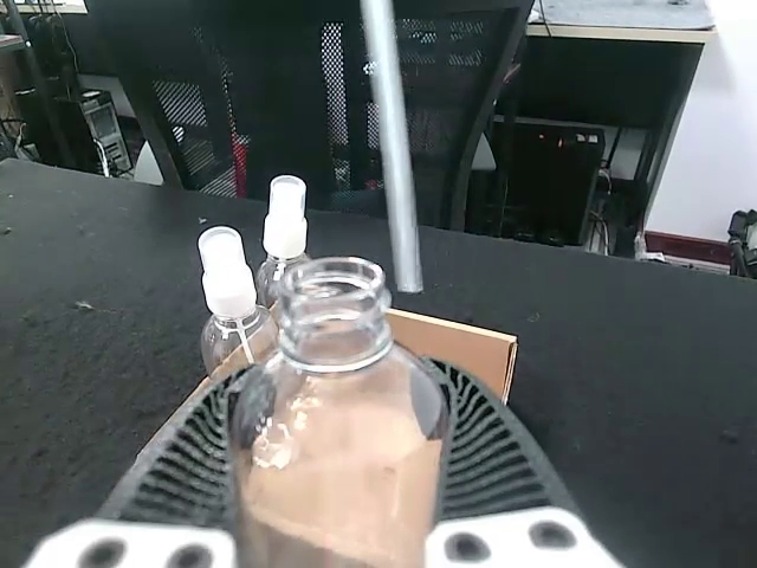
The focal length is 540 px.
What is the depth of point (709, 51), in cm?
154.7
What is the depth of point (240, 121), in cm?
60.5
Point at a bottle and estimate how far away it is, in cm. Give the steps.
Pixel: (337, 470)
Opposite edges: (235, 412), (446, 412)
Apparent span = 446 - 235 = 211 px
Actual span ~ 4.2 cm
Distance = focal length * actual span / apparent span = 540 * 4.2 / 211 = 10.7 cm
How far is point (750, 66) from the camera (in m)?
1.49
